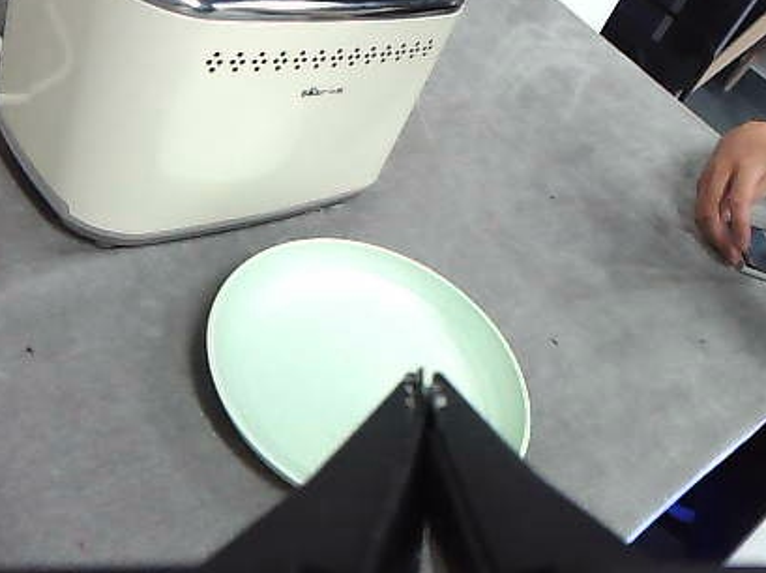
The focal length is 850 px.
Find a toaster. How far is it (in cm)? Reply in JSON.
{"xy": [182, 96], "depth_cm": 43.5}
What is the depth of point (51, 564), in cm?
36.8
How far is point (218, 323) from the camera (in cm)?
47.3
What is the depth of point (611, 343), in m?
0.645
